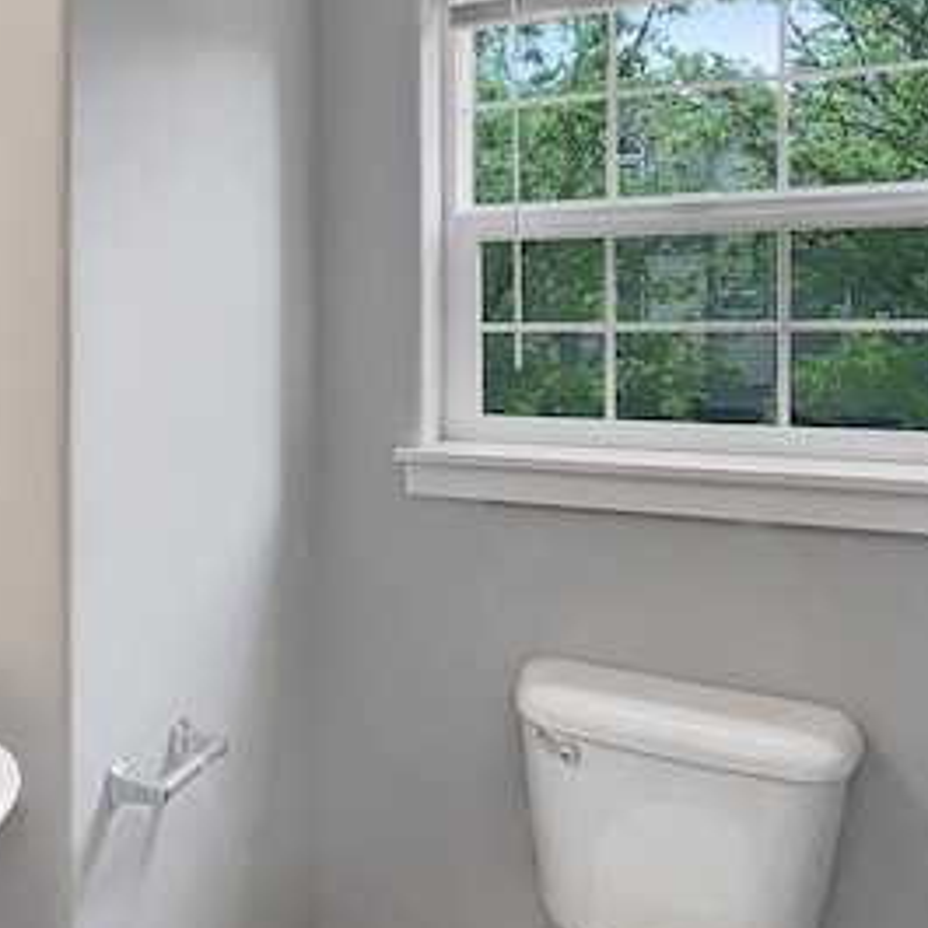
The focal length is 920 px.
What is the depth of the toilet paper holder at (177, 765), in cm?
126.9
